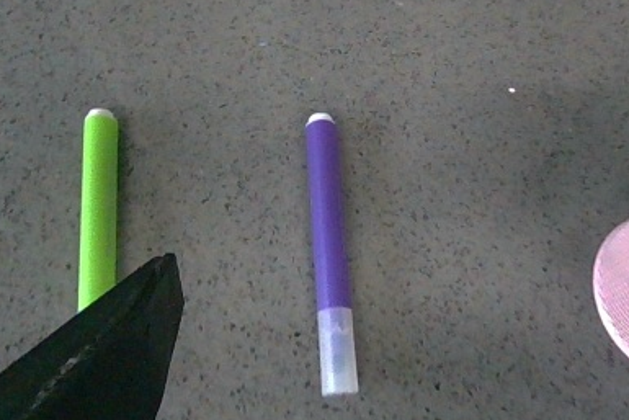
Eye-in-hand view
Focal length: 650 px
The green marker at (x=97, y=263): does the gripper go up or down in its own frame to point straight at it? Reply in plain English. In the gripper frame, the vertical direction toward the green marker at (x=97, y=263) is down.
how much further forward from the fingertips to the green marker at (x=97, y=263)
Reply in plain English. Counting only the direction the gripper points, the green marker at (x=97, y=263) is ahead of the jaw tips by 0.143 m.
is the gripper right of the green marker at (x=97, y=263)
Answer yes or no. yes
